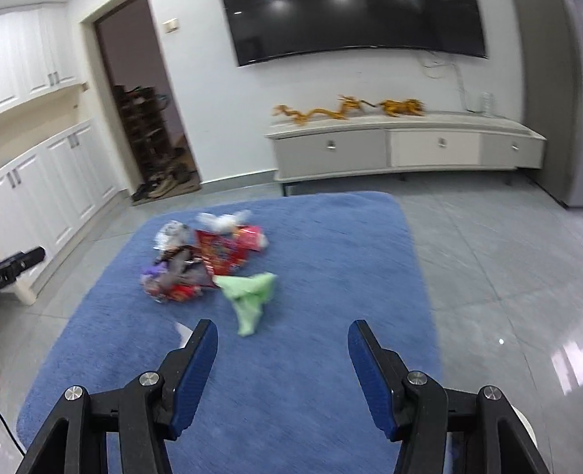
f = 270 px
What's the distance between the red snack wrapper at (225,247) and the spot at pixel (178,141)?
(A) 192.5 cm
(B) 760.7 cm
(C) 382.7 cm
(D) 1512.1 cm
(C) 382.7 cm
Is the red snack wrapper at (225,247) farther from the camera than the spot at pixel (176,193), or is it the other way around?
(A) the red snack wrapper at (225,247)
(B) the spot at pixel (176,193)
(B) the spot at pixel (176,193)
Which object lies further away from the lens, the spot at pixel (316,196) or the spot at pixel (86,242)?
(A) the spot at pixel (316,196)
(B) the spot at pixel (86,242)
(B) the spot at pixel (86,242)
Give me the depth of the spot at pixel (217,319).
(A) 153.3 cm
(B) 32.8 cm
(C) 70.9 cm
(B) 32.8 cm
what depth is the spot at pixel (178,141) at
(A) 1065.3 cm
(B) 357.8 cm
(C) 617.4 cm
(B) 357.8 cm
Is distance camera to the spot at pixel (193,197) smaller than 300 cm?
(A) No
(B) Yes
(B) Yes
